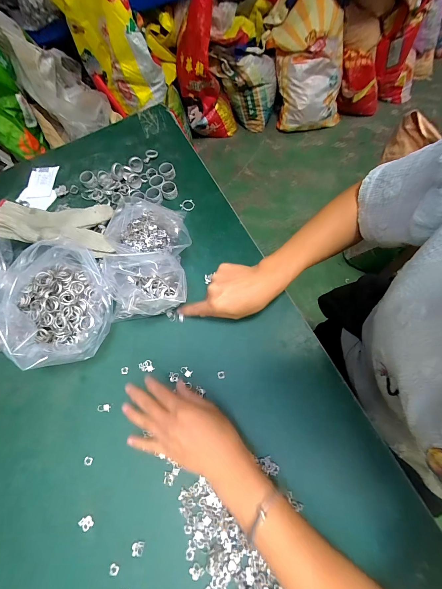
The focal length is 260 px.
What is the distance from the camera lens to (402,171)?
28.9 centimetres

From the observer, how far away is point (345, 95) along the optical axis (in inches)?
54.71

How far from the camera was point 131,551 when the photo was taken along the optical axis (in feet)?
0.99

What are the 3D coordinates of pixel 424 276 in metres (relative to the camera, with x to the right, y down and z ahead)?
(0.172, -0.014, 0.219)

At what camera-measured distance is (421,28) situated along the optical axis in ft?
4.08

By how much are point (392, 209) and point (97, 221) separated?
0.44 metres

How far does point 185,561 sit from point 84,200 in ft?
1.84

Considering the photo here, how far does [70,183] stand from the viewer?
1.660 ft

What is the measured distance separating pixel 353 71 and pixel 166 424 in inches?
70.50

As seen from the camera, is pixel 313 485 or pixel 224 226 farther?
pixel 224 226

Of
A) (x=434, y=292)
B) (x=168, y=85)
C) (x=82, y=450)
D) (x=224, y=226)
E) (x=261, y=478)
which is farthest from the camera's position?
(x=168, y=85)

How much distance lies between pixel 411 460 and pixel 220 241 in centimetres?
43.1

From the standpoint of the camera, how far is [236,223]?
451 millimetres

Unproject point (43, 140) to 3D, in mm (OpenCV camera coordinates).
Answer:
(-795, -689, 1173)

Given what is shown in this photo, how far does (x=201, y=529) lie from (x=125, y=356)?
23.2 cm

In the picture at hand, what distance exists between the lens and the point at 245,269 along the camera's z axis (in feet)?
1.15

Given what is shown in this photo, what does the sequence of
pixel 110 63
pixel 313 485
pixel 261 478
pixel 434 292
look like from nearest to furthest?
pixel 434 292 < pixel 261 478 < pixel 313 485 < pixel 110 63

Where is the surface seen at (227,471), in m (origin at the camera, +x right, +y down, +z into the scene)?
(0.006, 0.178, 0.260)

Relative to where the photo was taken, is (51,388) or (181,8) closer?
(51,388)

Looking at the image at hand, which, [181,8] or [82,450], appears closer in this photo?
[82,450]

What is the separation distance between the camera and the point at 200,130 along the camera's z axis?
4.896 ft

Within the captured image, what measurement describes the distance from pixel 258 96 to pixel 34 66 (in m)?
1.04

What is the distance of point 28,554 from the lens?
30.6 cm
